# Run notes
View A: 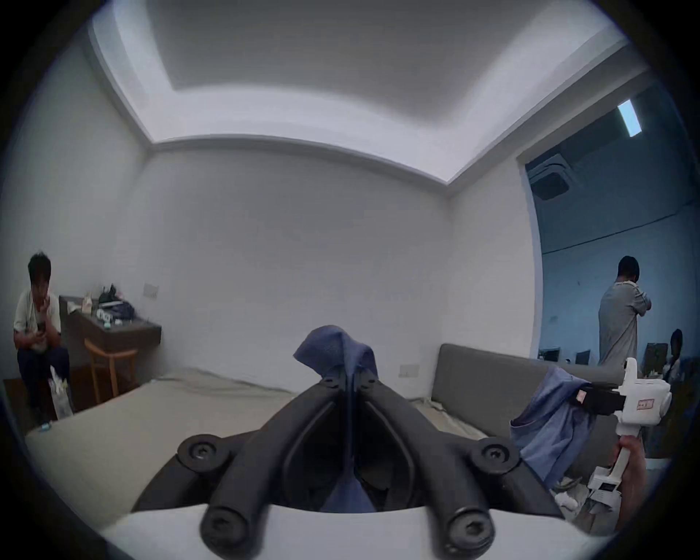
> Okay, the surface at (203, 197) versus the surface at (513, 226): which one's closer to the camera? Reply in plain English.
The surface at (513, 226), by the look of it.
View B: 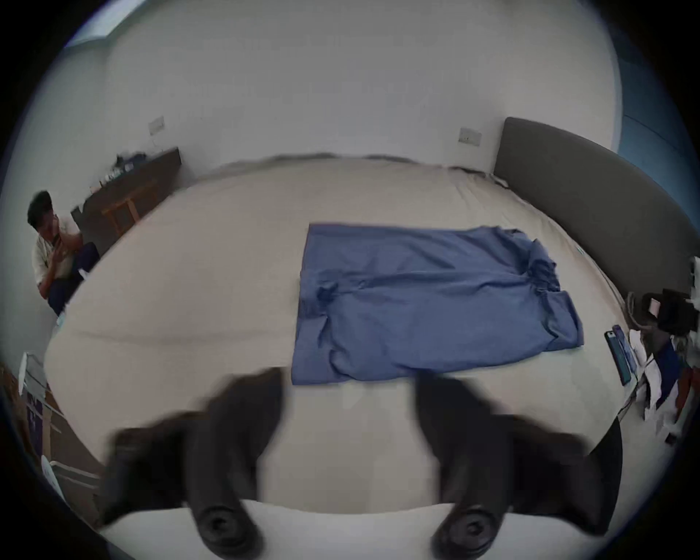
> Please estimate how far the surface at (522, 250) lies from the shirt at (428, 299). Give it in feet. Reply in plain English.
About 1.0 feet.
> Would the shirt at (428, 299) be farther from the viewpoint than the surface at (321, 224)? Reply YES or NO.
NO
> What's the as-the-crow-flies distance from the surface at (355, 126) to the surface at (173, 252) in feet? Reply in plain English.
My estimate is 3.8 feet.
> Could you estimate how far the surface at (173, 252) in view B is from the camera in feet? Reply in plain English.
About 1.3 feet from the camera.
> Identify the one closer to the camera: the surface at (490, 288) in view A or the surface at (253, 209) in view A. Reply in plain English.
Going with the surface at (490, 288) in view A.
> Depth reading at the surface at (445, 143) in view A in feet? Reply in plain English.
Somewhere near 4.3 feet.
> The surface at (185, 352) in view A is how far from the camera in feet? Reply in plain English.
3.9 feet from the camera.
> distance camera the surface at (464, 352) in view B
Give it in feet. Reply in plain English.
It's 0.8 feet away.
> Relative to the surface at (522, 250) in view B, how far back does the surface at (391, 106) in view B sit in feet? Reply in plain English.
Around 1.8 feet, I think.
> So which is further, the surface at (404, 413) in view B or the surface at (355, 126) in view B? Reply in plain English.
That's the surface at (355, 126) in view B.
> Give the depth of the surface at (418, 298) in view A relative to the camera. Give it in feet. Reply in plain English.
It's about 5.3 feet away.
